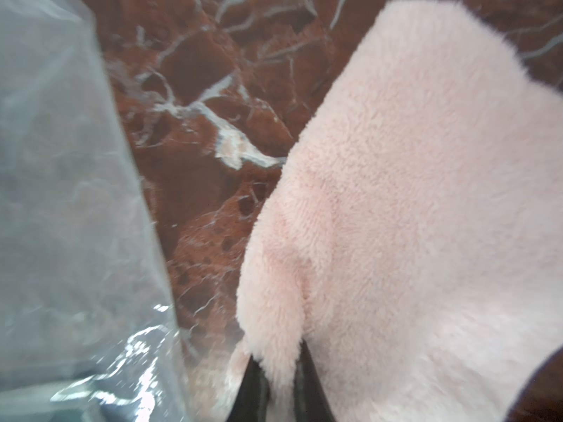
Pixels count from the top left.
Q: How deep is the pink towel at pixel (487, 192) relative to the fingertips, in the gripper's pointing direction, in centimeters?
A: 5 cm.
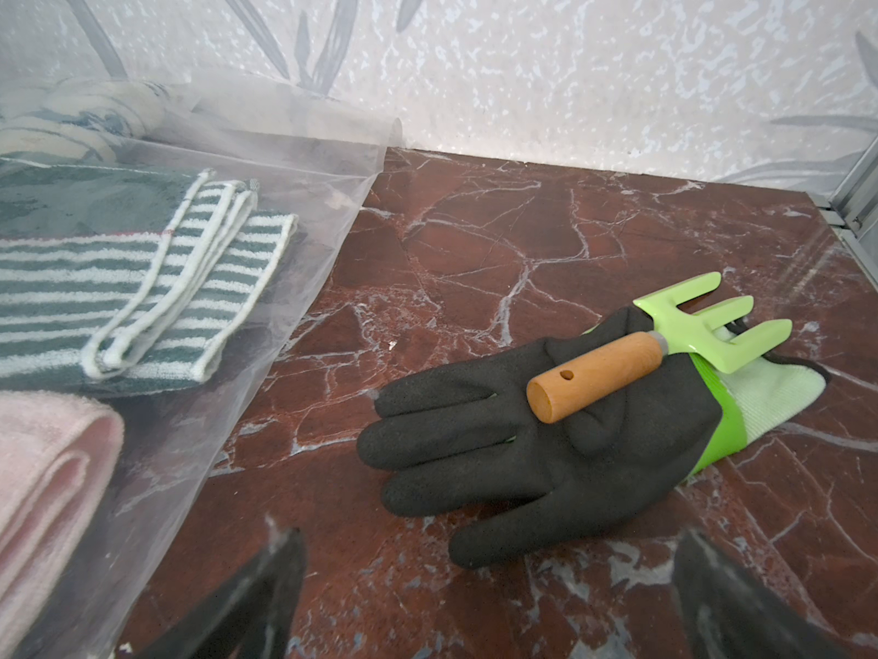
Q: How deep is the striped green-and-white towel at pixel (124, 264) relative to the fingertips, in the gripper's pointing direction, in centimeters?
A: 16 cm.
